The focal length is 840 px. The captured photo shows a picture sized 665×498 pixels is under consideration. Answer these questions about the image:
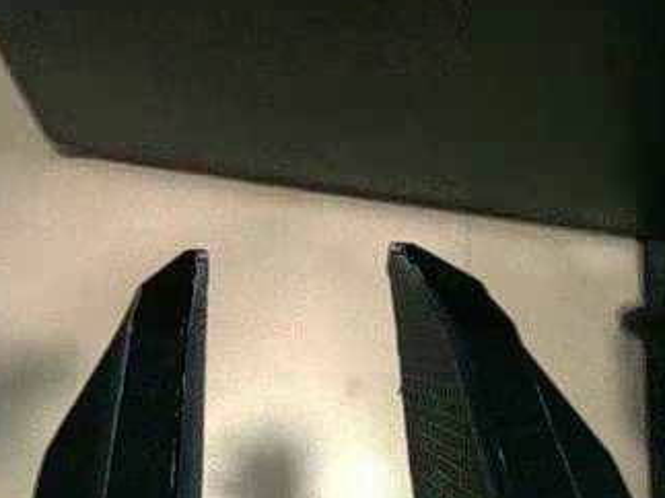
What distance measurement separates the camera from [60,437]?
7.6cm

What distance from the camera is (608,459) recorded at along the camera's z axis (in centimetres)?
8.1

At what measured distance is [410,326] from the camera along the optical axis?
0.103 metres

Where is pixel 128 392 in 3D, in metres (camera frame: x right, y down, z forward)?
(-0.019, 0.014, 0.079)

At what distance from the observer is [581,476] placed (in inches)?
3.08

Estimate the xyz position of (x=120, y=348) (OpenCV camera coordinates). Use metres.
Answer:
(-0.022, 0.010, 0.085)

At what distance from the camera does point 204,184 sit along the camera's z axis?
81.2cm

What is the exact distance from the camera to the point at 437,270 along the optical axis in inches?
3.94

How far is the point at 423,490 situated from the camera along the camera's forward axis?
0.329ft

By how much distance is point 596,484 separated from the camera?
0.078 m

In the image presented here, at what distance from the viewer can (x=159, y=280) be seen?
97mm
